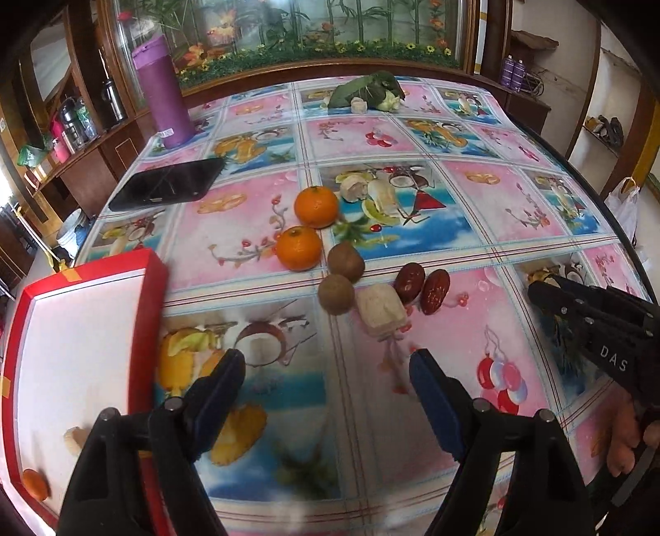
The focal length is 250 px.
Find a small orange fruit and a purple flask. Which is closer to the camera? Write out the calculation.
Small orange fruit: at (317, 203), depth: about 18.2 cm
Purple flask: at (163, 105), depth: about 27.3 cm
Comparison: 18.2 < 27.3
Answer: small orange fruit
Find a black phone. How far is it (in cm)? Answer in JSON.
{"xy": [180, 183], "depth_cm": 24.4}
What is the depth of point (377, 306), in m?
0.137
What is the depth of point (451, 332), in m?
0.147
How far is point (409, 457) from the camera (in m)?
0.109
